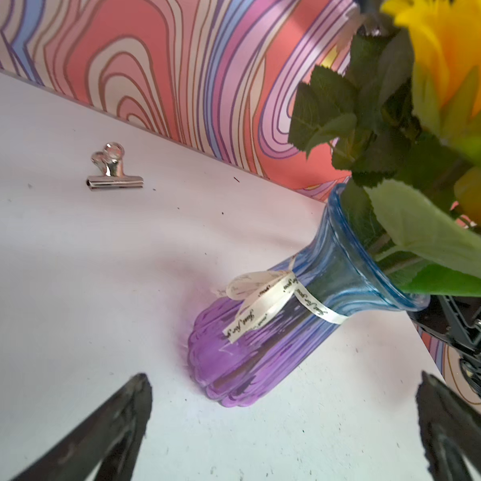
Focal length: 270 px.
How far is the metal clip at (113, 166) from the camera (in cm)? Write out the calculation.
Physical size ≈ 5.4 cm
Edge pixels: (112, 142), (114, 187)
Apparent size = sqrt((114 - 112)^2 + (187 - 142)^2) = 45 px
Distance = focal length * physical size / apparent size = 270 * 5.4 / 45 = 32.4 cm
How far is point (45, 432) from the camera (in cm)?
18.9
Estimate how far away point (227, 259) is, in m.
0.402
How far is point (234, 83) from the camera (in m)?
0.471
